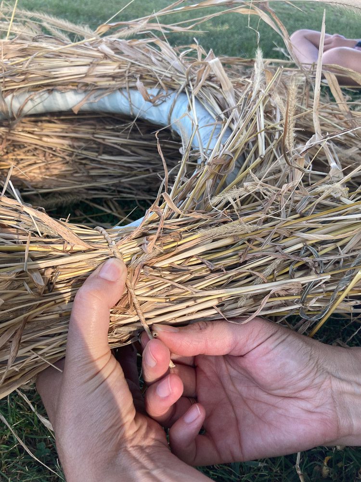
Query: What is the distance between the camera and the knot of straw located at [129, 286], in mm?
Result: approx. 303 millimeters
